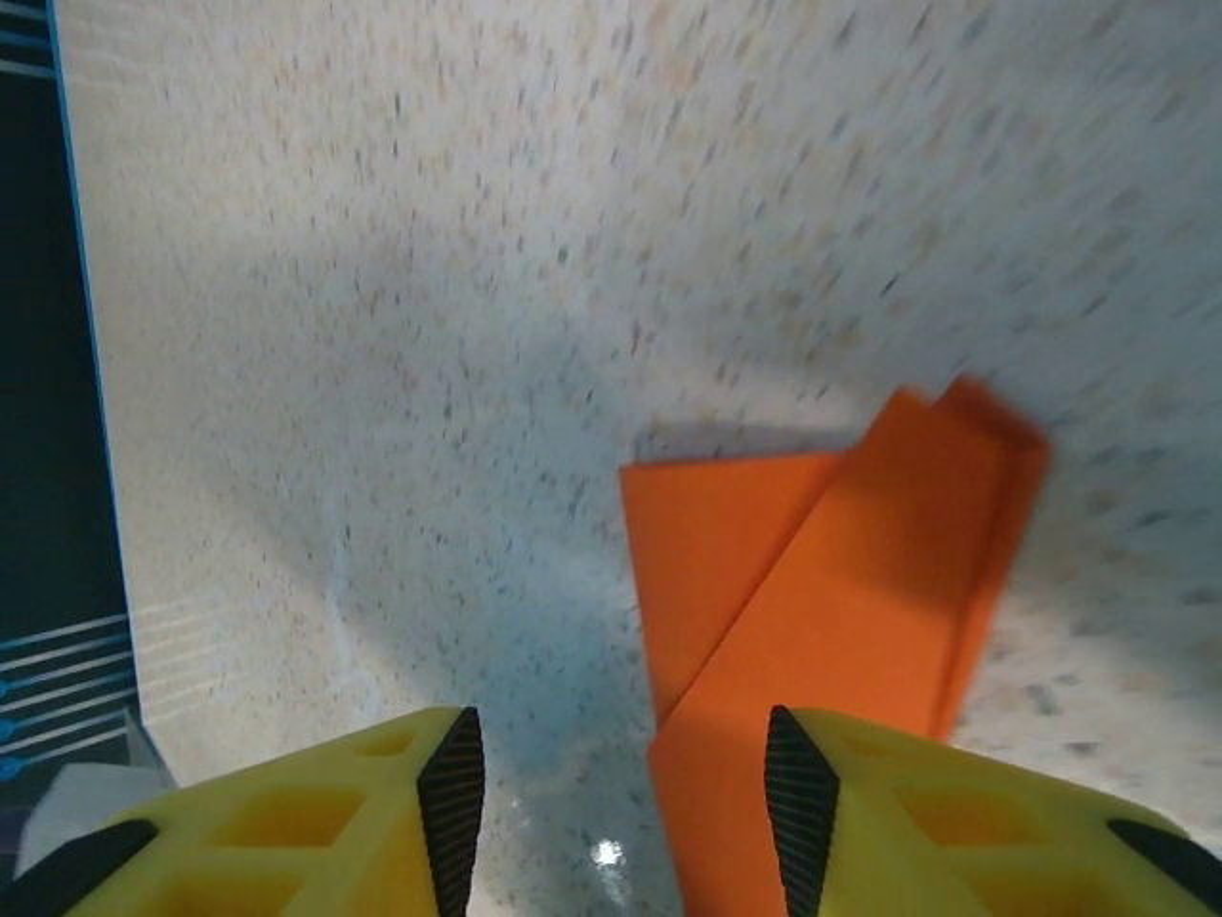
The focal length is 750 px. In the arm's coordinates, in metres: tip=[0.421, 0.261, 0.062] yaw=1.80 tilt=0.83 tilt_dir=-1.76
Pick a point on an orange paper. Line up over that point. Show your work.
Orange paper: pixel (808, 581)
Spot straight below the gripper: (829, 635)
Offset right in the picture ≈ -0.004 m
Offset up in the picture ≈ 0.009 m
Picture right, in the arm's axes = (cos(yaw), sin(yaw)) = (cos(1.80), sin(1.80)) = (-0.227, 0.974)
Picture up, in the arm's axes = (-sin(yaw), cos(yaw)) = (-0.974, -0.227)
Move = offset right · picture right + offset up · picture up = -0.004 · (-0.227, 0.974) + 0.009 · (-0.974, -0.227) = (-0.008, -0.006) m
Target = tip + move = (0.421, 0.261) + (-0.008, -0.006) = (0.413, 0.255) m
Length of the move = √((-0.008)² + (-0.006)²) = 0.010 m
Already lined up (within 0.02 m)? 0.010 < 0.02, so yes
